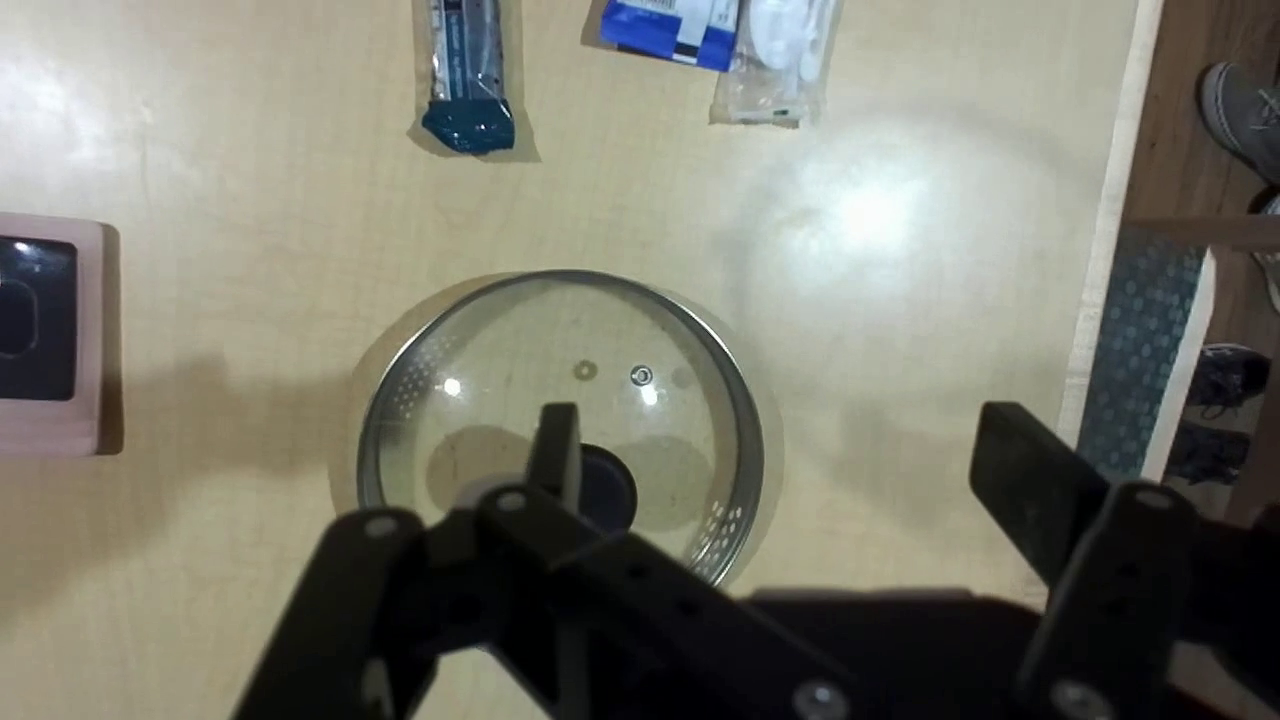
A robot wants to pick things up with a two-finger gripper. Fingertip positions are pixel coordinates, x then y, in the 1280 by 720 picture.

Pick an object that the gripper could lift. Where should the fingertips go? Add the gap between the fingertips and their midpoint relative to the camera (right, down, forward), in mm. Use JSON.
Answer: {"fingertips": [[720, 420], [766, 407]], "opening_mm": 28, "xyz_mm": [56, 29, 412]}

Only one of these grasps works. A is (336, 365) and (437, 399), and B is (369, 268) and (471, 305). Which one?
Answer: A

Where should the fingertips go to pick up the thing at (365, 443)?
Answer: [[354, 385], [409, 404]]

